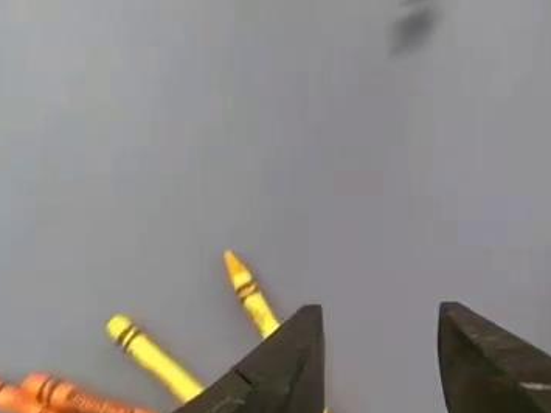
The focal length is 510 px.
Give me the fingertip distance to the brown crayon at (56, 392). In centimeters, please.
15.3 cm.

